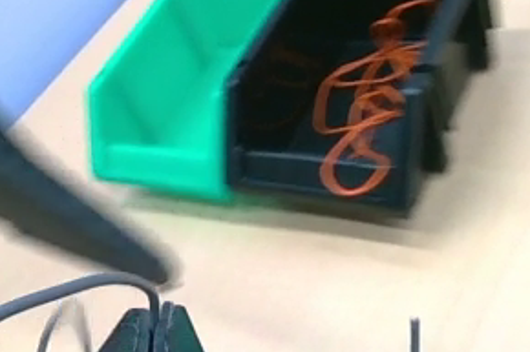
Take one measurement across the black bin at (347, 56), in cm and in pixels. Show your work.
Actual size: about 13.0 cm
Edges: (254, 41), (469, 77)
Apparent size = sqrt((469 - 254)^2 + (77 - 41)^2) = 218 px
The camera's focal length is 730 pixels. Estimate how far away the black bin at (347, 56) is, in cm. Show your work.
Depth = focal length * actual size / apparent size = 730 * 13.0 / 218 = 43.5 cm
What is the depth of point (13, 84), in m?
0.757
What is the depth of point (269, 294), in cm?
42.2
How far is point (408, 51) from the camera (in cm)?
47.7
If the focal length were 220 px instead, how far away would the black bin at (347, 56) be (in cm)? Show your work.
Depth = focal length * actual size / apparent size = 220 * 13.0 / 218 = 13.1 cm
